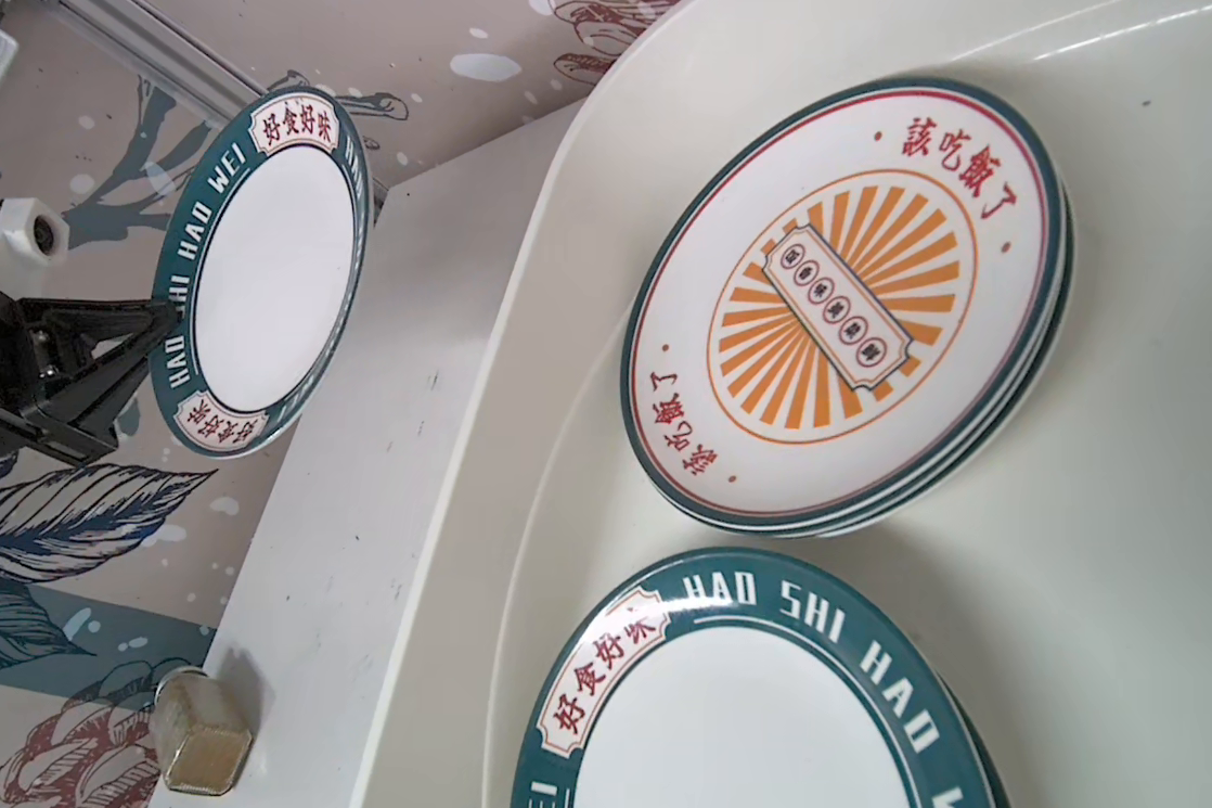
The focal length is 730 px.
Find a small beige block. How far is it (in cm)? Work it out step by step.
Position in the image: (197, 726)
Edge pixels: (202, 671), (202, 793)
Apparent size = 793 − 671 = 122 px
True size ≈ 9.0 cm
Distance = focal length × true size / apparent size = 730 × 9.0 / 122 = 53.9 cm
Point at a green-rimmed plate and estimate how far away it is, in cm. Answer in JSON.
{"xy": [746, 717], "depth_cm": 26.2}
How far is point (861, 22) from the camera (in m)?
0.29
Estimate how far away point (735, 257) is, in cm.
34.0
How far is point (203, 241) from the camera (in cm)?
41.5
